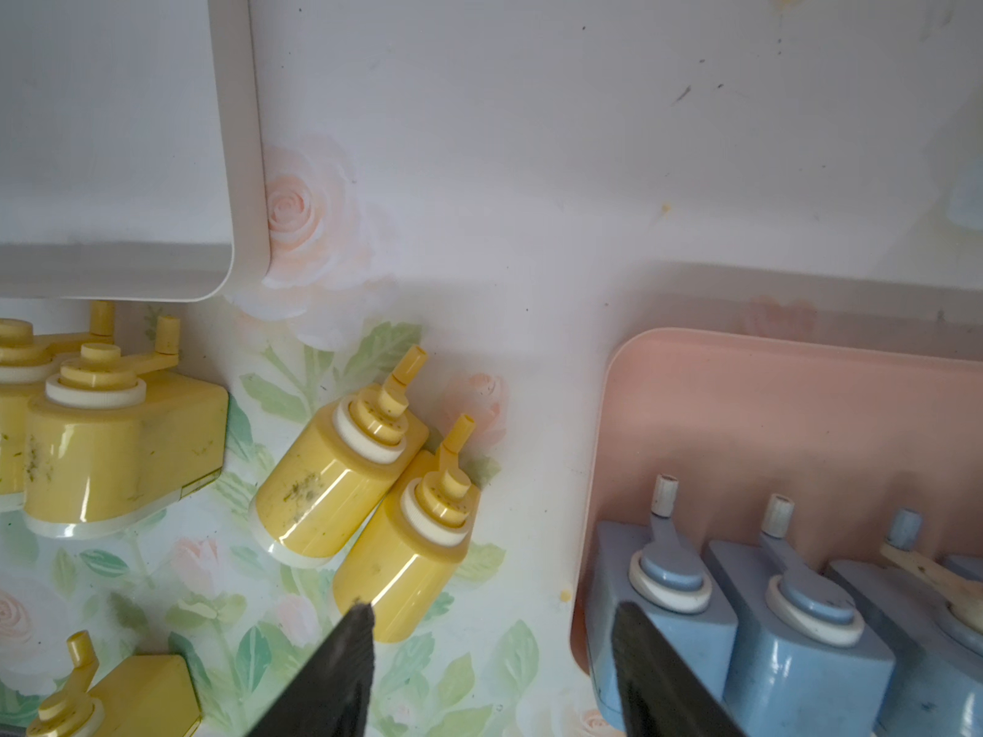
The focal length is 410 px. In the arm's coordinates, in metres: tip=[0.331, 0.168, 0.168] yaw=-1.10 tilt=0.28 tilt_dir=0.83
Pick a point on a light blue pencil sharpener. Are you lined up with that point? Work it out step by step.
Light blue pencil sharpener: at (813, 664)
Where the gripper would land: (522, 419)
Error right in the image ≈ 0.126 m
Error up in the image ≈ -0.071 m
Image right, in the arm's axes = (cos(yaw), sin(yaw)) = (cos(-1.10), sin(-1.10)) = (0.454, -0.891)
Image up, in the arm's axes = (-sin(yaw), cos(yaw)) = (0.891, 0.454)
Move = error right × image right + error up × image up = 0.126 × (0.454, -0.891) + (-0.071) × (0.891, 0.454) = (-0.006, -0.145) m
Goal = tip + move = (0.331, 0.168) + (-0.006, -0.145) = (0.325, 0.023) m
Length of the move = √((-0.006)² + (-0.145)²) = 0.145 m
Lined up (within 0.02 m)? 0.145 ≥ 0.02, so no
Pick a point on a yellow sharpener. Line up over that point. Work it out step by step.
Yellow sharpener: at (125, 425)
Where the gripper would land: (522, 419)
Error right in the image ≈ -0.187 m
Error up in the image ≈ 0.010 m
Image right, in the arm's axes = (cos(yaw), sin(yaw)) = (cos(-1.10), sin(-1.10)) = (0.454, -0.891)
Image up, in the arm's axes = (-sin(yaw), cos(yaw)) = (0.891, 0.454)
Move = error right × image right + error up × image up = -0.187 × (0.454, -0.891) + 0.010 × (0.891, 0.454) = (-0.076, 0.171) m
Goal = tip + move = (0.331, 0.168) + (-0.076, 0.171) = (0.255, 0.339) m
Length of the move = √((-0.076)² + 0.171²) = 0.187 m
Lined up before moving (within 0.02 m)? 0.187 ≥ 0.02, so no
